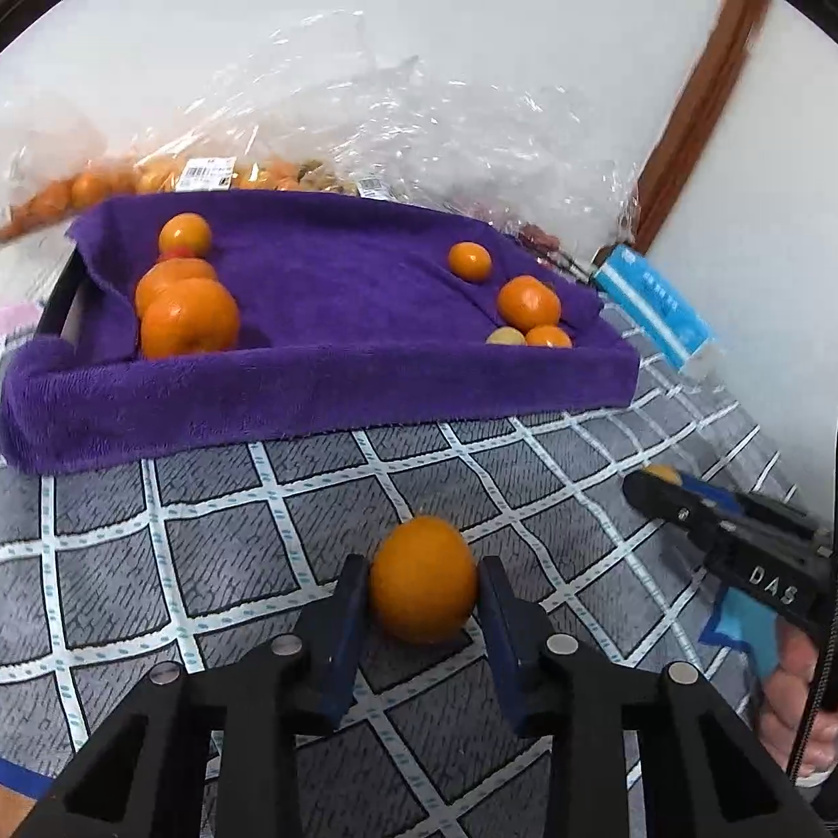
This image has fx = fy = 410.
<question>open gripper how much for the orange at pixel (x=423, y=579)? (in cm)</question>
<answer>3.0 cm.</answer>
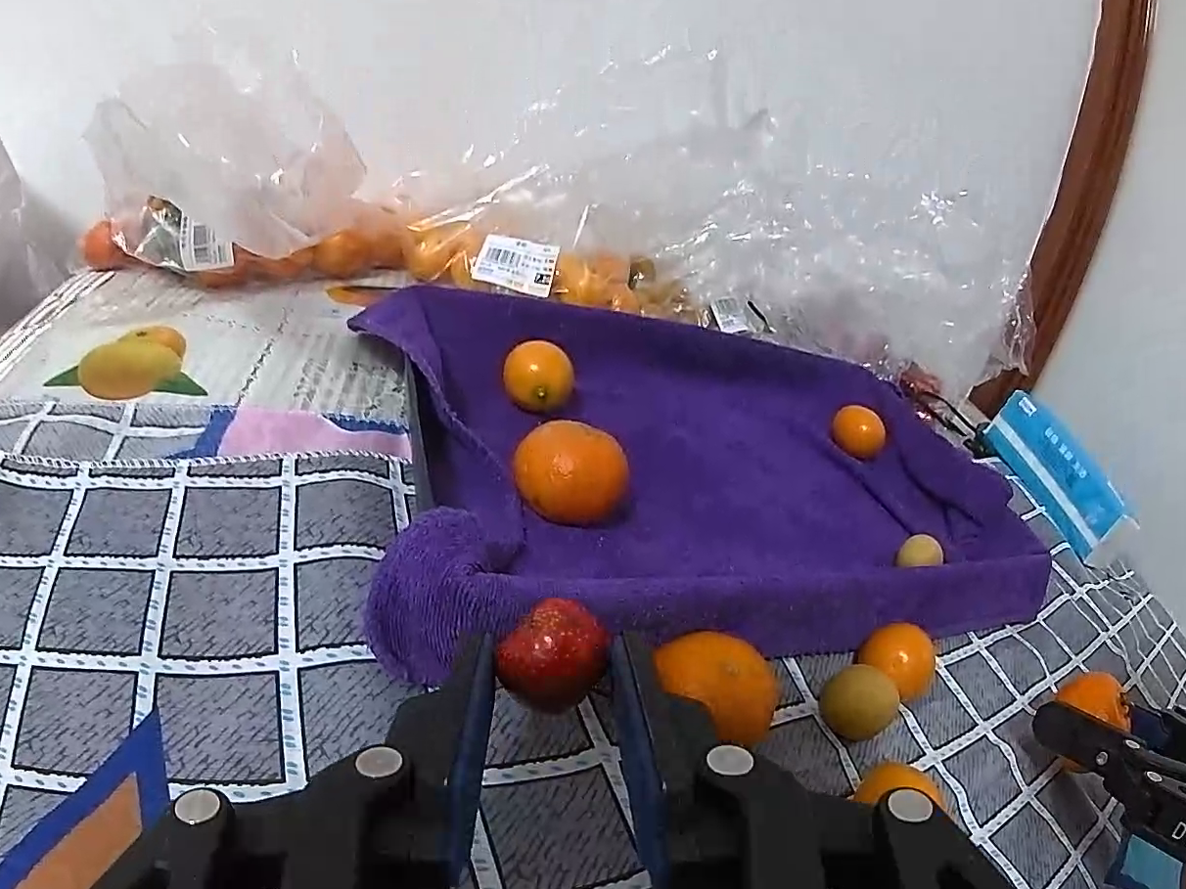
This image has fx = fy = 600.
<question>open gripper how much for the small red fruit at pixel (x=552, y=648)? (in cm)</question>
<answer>2.3 cm.</answer>
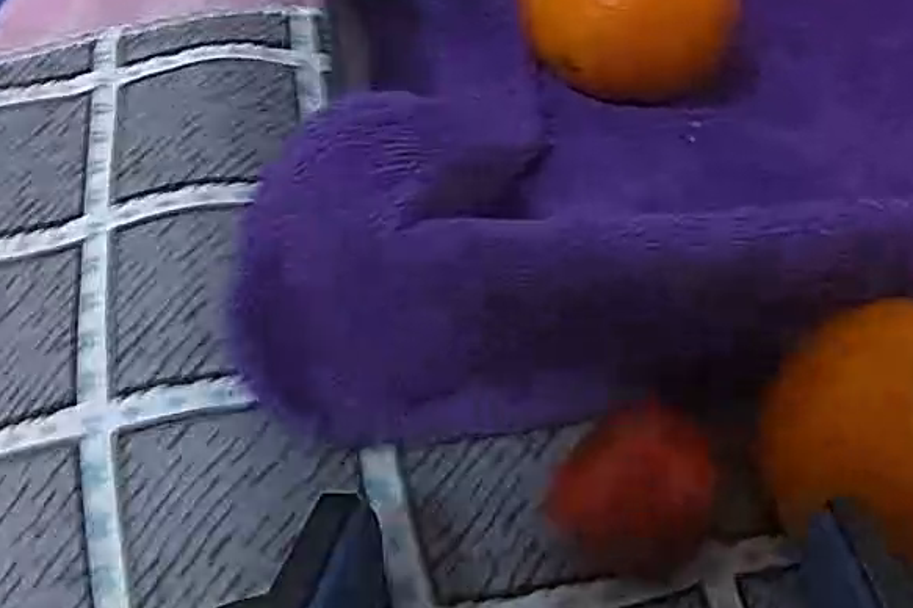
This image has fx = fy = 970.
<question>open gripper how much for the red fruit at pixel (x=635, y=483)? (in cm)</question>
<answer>2.4 cm.</answer>
